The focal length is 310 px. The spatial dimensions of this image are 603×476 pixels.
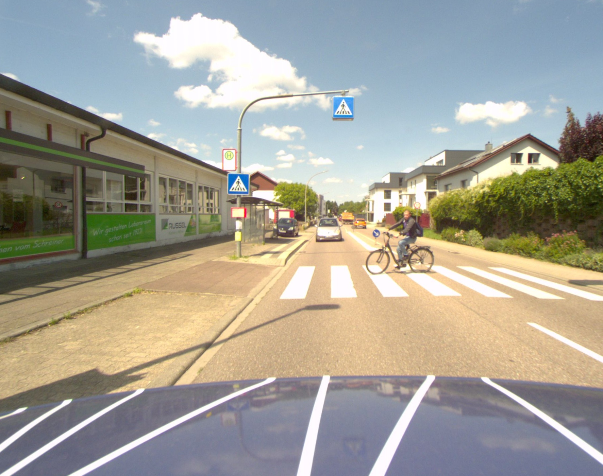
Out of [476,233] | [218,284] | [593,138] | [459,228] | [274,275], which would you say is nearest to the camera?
[218,284]

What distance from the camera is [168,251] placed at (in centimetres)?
1401

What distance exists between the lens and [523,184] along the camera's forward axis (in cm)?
1250

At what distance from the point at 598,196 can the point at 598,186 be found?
37 centimetres

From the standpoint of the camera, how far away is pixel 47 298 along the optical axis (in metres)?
6.34

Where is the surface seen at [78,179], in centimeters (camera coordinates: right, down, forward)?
(-709, -191, 1052)

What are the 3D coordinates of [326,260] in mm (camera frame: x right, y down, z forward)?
(1043, 849, 12243)

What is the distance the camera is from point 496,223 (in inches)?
635

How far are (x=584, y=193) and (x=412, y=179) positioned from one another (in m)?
57.2

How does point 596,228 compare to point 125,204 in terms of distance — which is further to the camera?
point 125,204

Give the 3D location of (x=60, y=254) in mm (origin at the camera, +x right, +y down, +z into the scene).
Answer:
(-7237, 465, 10089)

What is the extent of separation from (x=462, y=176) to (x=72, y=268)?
36908 millimetres

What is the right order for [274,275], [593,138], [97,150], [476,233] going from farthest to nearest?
[476,233] → [593,138] → [97,150] → [274,275]

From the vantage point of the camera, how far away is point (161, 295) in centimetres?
658

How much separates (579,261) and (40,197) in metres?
19.8

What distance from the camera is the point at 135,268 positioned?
9.72 m

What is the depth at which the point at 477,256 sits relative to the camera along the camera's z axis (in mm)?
13378

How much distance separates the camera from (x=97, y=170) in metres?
8.49

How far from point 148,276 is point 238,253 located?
523 cm

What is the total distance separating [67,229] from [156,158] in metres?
5.54

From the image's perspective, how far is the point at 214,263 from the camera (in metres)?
10.5

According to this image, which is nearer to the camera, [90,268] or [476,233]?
[90,268]

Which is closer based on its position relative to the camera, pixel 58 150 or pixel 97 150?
pixel 58 150
